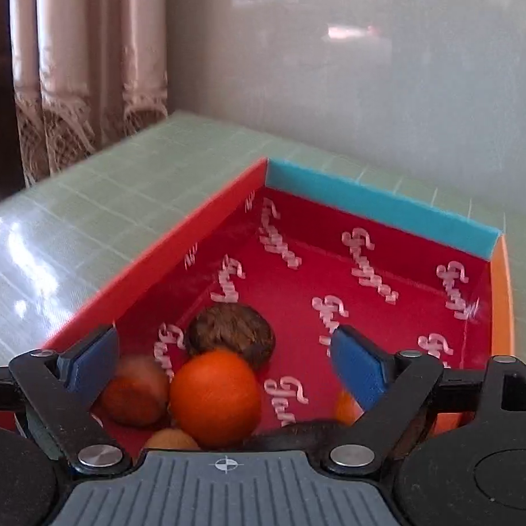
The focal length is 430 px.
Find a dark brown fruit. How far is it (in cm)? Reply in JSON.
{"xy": [238, 328], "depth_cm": 20.3}
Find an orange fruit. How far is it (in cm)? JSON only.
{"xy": [215, 403], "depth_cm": 15.7}
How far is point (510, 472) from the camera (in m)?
0.05
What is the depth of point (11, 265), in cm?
26.6
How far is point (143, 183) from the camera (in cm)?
37.0
